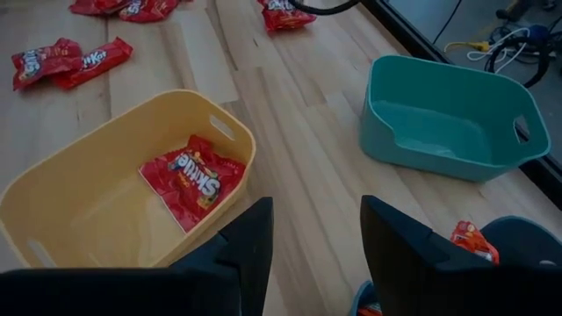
1. Which way, and how far, should the hand shift sideways to be centered on the yellow bin near <88, 206>? Answer in a sentence.
Lining my fingers up with the yellow bin near <88, 206> takes a sideways move of 17.3 cm to the left.
2. How far forward until the jaws are level with the teal bin near <443, 118>? Answer in a sentence.
Along the gripper's pointing direction, the teal bin near <443, 118> lies ahead of the fingertips by 22.3 cm.
3. Should the end effector go left or right so it's aligned with the teal bin near <443, 118>? Answer in a sentence.
For alignment with the teal bin near <443, 118>, the direction of travel is right.
4. would 19 cm of forward travel leave the gripper short of the yellow bin near <88, 206>
no
